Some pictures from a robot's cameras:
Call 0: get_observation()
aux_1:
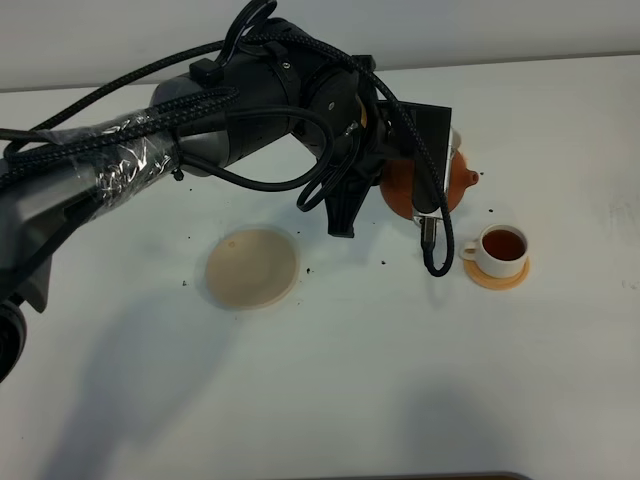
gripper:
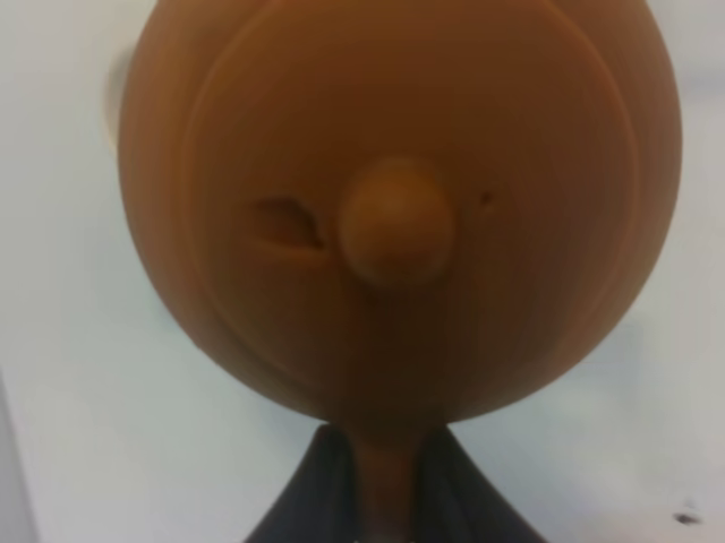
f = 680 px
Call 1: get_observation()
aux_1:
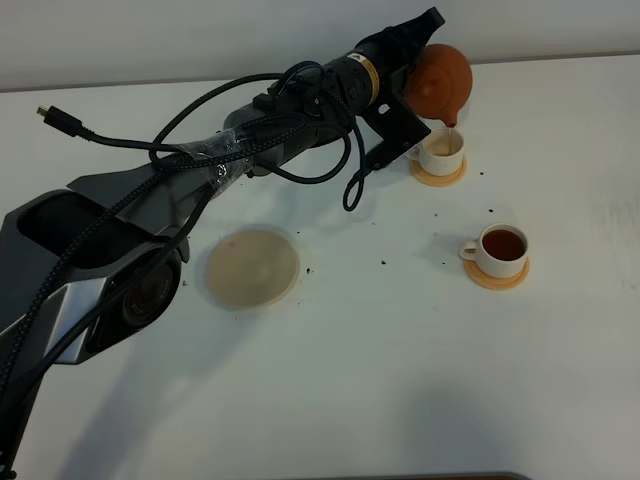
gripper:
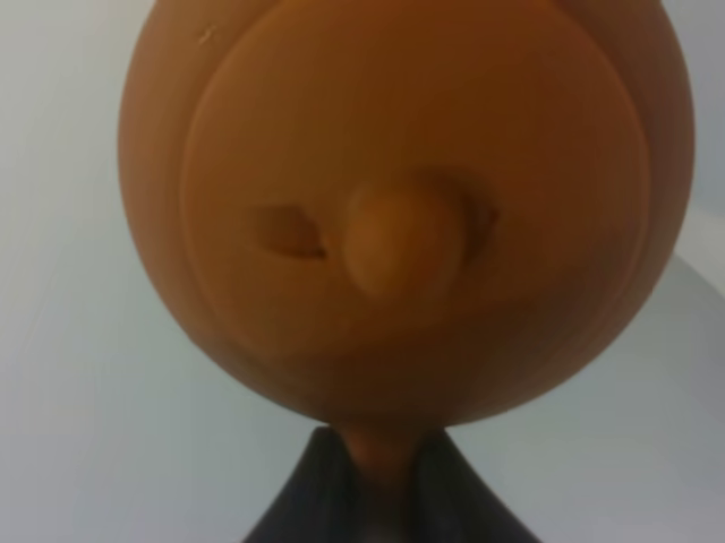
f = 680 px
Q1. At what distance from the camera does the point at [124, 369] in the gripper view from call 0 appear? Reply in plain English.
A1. Along the camera's viewing axis, the point at [124, 369] in the gripper view from call 0 is 32.3 centimeters out.

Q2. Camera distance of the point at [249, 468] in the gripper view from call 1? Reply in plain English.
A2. The point at [249, 468] in the gripper view from call 1 lies at roughly 24.3 centimeters from the camera.

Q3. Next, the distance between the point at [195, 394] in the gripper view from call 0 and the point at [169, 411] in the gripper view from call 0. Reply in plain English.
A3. As the crow flies, the point at [195, 394] in the gripper view from call 0 to the point at [169, 411] in the gripper view from call 0 is 1.8 centimeters.

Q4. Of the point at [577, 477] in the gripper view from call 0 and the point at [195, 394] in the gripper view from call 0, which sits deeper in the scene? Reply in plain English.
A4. When the point at [577, 477] in the gripper view from call 0 and the point at [195, 394] in the gripper view from call 0 are compared by camera distance, the farther is the point at [195, 394] in the gripper view from call 0.

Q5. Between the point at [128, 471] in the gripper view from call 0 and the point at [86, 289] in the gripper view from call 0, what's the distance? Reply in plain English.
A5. The distance of the point at [128, 471] in the gripper view from call 0 from the point at [86, 289] in the gripper view from call 0 is about 9.1 centimeters.

